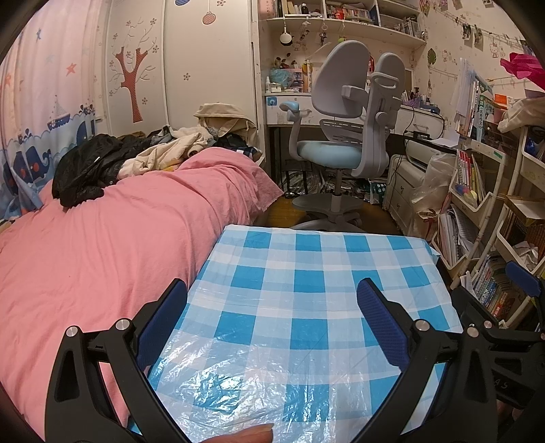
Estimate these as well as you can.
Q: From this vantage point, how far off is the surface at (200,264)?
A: 40.2 centimeters
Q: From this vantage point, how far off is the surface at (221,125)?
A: 107.8 centimeters
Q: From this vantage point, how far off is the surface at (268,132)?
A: 128.4 centimeters
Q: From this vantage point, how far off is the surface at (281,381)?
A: 21.6 centimeters
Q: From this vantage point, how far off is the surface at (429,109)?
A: 101.3 centimeters
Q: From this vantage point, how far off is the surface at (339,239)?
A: 47.3 centimeters
